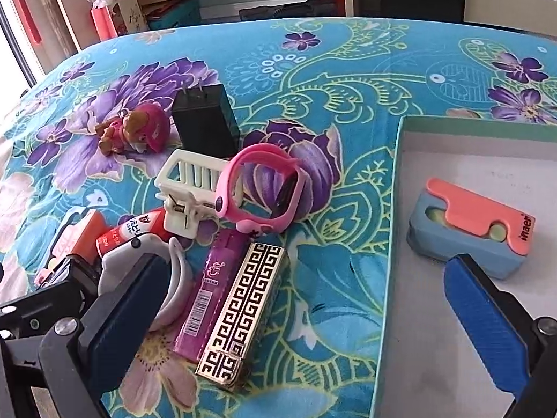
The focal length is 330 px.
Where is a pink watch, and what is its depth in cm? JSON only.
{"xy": [262, 153], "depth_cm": 20.1}
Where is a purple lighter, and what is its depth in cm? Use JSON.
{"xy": [229, 247], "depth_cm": 17.9}
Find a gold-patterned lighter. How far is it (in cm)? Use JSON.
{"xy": [238, 327], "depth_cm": 14.0}
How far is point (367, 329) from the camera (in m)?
0.146
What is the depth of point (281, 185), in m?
0.225
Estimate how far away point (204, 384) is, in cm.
13.1
